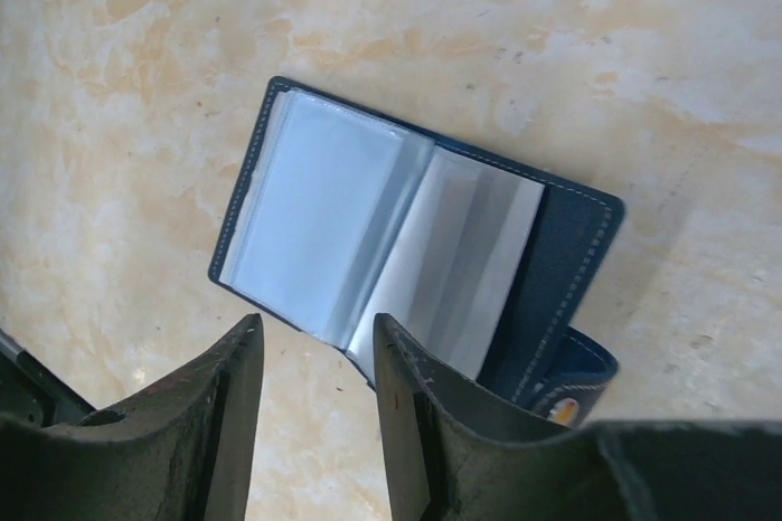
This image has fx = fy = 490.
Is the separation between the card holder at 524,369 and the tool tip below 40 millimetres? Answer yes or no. no
